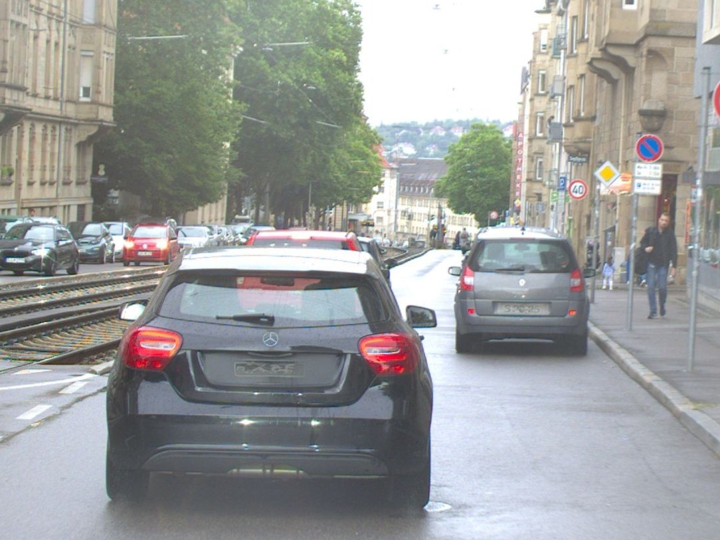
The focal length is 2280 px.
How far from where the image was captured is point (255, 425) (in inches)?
457

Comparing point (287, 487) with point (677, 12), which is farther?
point (677, 12)

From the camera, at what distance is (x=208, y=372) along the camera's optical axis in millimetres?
11581

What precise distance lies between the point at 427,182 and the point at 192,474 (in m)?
1.97

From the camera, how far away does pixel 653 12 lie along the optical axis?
69896mm

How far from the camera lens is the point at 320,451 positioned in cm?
1159

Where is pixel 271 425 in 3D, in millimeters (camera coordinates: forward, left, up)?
(11566, 450, -783)

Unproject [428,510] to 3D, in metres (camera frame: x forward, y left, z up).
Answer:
(11.88, -0.36, -1.25)

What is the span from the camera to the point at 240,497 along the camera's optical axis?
1165 cm

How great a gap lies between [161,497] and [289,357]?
118 centimetres

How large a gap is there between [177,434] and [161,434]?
0.08m

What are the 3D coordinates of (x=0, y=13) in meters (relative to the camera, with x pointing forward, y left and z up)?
(77.95, 12.29, 8.70)

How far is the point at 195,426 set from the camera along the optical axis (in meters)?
11.6

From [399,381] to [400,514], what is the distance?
2.38 feet

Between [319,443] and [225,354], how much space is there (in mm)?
660

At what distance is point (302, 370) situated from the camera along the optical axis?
11.7 metres

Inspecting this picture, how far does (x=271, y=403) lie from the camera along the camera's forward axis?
458 inches

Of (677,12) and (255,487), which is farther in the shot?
(677,12)

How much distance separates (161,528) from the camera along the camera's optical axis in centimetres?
1166

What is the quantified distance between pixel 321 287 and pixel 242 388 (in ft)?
2.18
